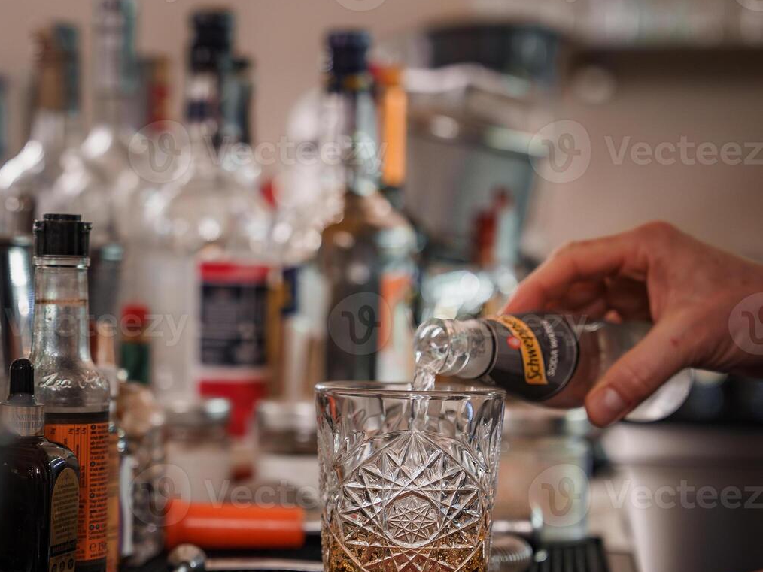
**Question:** Would the tall vodka bottle at (210, 257) go between two walls 5.2 inches apart? (Y/N)
**Answer:** Y.

**Question:** Need depth of the black bottle at (33, 516) from the camera. [inches] Answer in a sentence.
**Answer:** The black bottle at (33, 516) sits 28.9 inches from the camera.

**Question:** How about the small schweppes bottle at (540, 356), does it exceed 0.9 inches across? (Y/N)
**Answer:** Y.

**Question:** what length is the tall vodka bottle at (210, 257)
[inches] Answer in a sentence.
**Answer:** End to end, the tall vodka bottle at (210, 257) spans about 11.8 inches.

